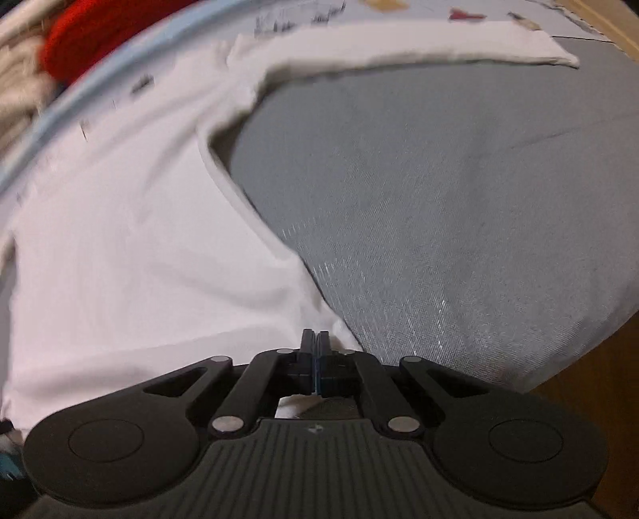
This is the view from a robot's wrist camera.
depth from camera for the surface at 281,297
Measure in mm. 202 mm
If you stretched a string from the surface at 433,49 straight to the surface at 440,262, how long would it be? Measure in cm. 29.5 cm
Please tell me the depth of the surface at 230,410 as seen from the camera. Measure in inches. 2.5 in
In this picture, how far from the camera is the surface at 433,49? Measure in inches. 11.1 in
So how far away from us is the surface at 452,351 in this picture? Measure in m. 0.173 m
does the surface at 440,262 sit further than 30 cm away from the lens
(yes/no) no
